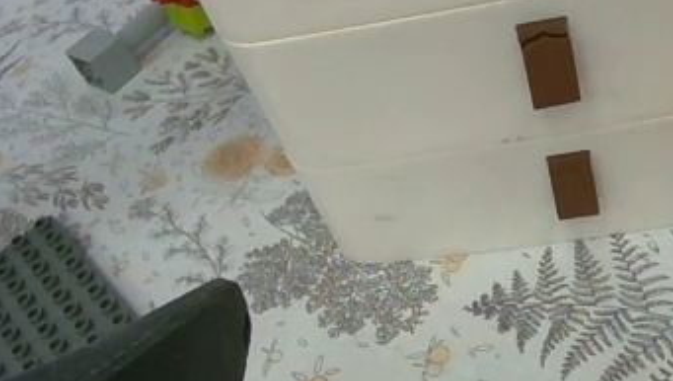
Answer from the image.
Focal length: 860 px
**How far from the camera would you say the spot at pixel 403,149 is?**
About 390 millimeters.

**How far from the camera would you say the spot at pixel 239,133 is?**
About 576 millimeters.

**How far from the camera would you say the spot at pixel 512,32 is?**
About 331 millimeters.

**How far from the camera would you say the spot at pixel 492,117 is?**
About 366 millimeters.

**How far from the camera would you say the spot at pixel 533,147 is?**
About 377 millimeters.

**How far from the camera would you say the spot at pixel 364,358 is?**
About 423 millimeters.

